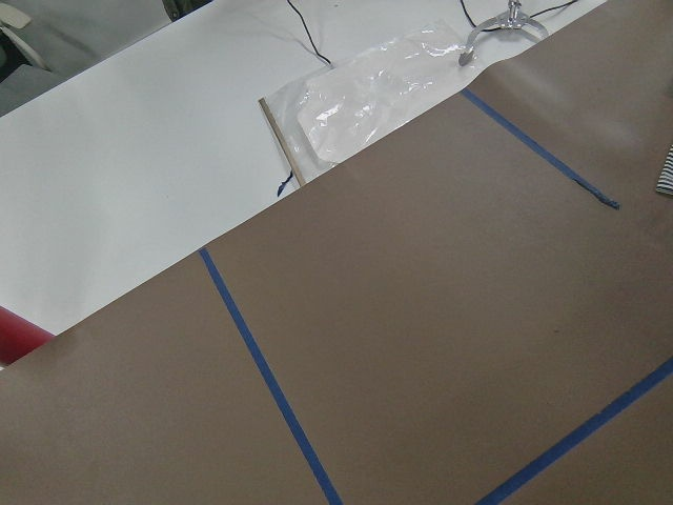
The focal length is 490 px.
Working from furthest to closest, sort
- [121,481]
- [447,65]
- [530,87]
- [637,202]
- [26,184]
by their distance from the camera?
[26,184] → [447,65] → [530,87] → [637,202] → [121,481]

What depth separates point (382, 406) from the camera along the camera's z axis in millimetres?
463

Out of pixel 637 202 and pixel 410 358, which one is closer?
pixel 410 358

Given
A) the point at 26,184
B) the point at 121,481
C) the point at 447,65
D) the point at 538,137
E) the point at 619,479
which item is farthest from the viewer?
the point at 26,184

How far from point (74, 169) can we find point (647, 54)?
923mm

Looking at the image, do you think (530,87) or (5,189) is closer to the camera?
(530,87)

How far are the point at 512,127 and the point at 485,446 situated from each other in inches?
14.91

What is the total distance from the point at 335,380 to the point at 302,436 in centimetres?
6.1

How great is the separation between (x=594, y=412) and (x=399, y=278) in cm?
21.9

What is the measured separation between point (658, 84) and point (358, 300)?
455mm

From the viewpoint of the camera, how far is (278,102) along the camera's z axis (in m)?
0.859

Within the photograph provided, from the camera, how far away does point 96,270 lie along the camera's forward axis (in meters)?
0.762

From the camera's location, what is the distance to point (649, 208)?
511mm

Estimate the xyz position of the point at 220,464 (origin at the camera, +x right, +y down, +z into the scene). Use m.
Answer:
(-0.111, 0.199, 0.465)

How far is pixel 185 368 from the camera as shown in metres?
0.525

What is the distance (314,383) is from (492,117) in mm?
395

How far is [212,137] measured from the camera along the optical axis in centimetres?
86.2

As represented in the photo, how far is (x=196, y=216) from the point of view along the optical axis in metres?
0.775

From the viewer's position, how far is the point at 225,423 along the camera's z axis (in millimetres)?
485

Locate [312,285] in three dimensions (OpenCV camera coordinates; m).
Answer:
(-0.027, 0.034, 0.545)

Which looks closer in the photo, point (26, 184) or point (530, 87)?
point (530, 87)

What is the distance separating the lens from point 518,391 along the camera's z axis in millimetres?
445

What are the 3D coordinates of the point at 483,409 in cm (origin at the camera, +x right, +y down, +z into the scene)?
(13.2, 14.0, 44.3)
